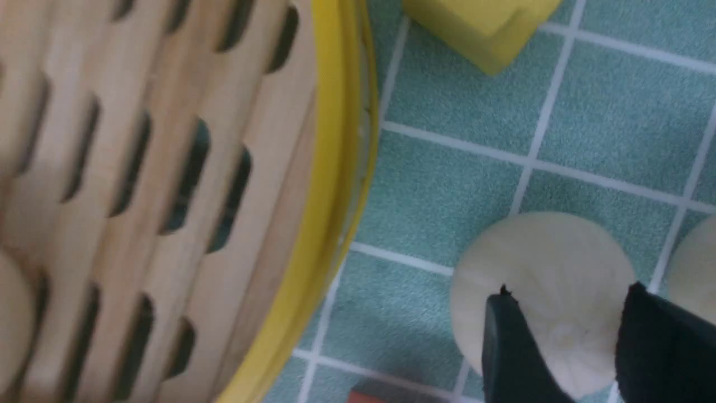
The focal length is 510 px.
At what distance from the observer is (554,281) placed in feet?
0.40

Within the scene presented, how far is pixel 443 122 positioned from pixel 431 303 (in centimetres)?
5.9

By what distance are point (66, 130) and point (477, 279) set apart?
0.372ft

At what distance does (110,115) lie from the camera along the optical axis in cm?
13.2

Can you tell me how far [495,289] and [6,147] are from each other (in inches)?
5.22

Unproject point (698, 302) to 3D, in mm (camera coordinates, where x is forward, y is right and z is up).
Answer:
(137, 89, -25)

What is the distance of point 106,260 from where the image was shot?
13.6cm

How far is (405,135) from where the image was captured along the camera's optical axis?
16.1 centimetres

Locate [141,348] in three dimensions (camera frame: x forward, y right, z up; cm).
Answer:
(14.0, -6.2, -3.8)

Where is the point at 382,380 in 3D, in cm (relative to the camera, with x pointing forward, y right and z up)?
(17.0, 0.5, -5.7)

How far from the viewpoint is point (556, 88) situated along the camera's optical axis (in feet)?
0.51

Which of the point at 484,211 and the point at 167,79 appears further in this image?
the point at 484,211

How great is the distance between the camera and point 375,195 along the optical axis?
0.16m

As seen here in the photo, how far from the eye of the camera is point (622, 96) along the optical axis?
0.15 metres

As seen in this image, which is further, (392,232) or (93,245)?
(392,232)

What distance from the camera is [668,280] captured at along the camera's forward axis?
156mm

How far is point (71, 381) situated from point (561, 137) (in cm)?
16.0

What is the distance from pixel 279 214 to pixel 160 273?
37mm

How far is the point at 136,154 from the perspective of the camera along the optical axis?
0.13 m

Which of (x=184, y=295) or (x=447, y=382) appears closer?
(x=184, y=295)
